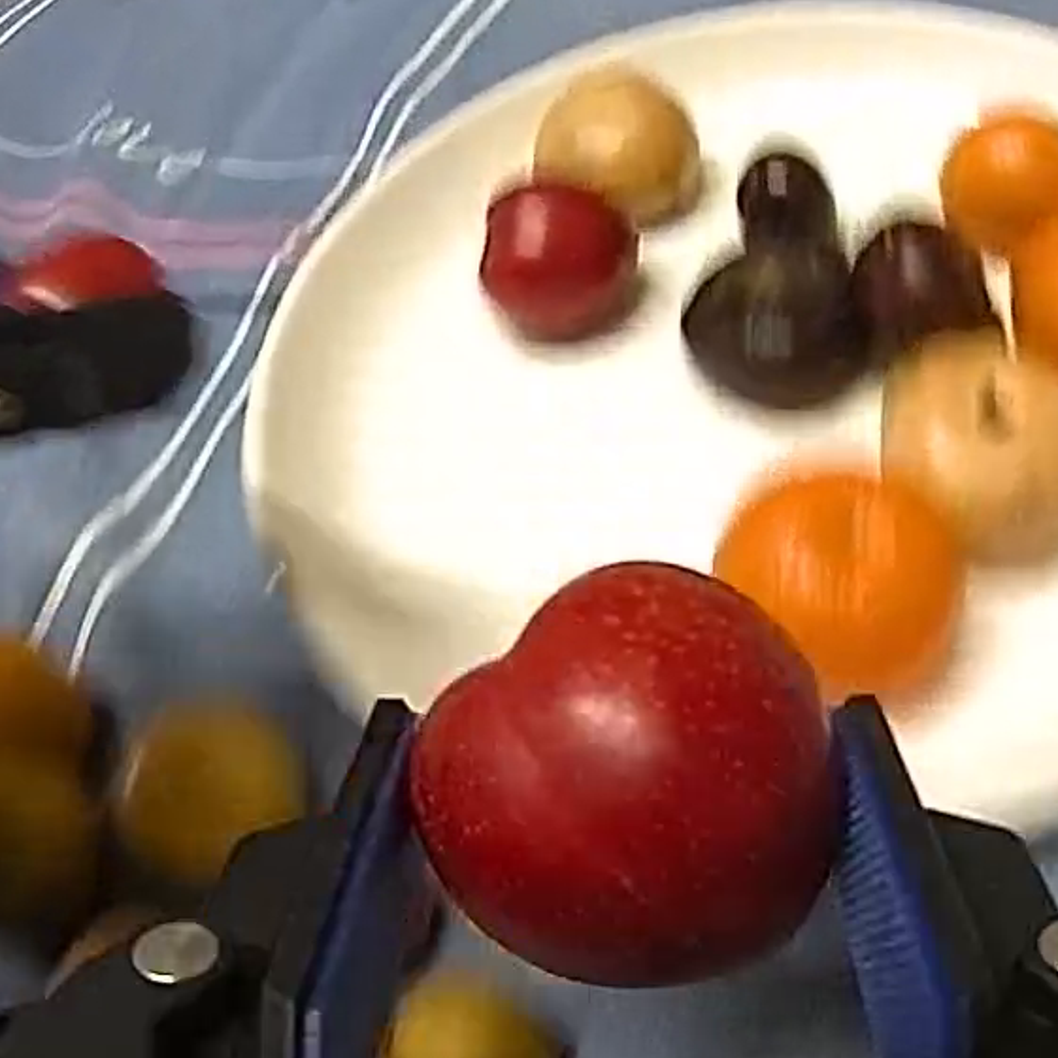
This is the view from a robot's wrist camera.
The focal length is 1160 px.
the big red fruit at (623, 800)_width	4.0 cm
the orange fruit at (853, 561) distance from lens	19.1 cm
